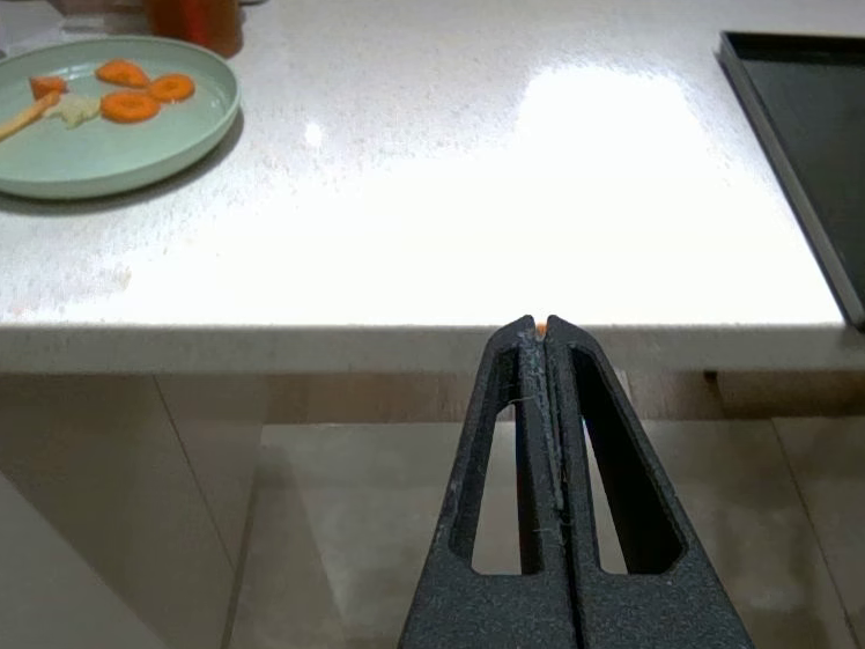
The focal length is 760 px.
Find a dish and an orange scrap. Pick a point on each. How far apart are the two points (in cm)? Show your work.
Dish: at (97, 160), depth ≈ 49.3 cm
Orange scrap: at (128, 108), depth ≈ 52.8 cm
Offset across the image ≈ 4.7 cm
Depth offset = 52.8 − 49.3 = 3.5 cm
Straight-line distance = √(offset across the image² + depth offset²) = √(4.7² + 3.5²) = 5.9 cm
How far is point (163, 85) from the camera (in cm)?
55.8
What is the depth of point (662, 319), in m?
0.418
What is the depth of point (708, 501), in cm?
136.6
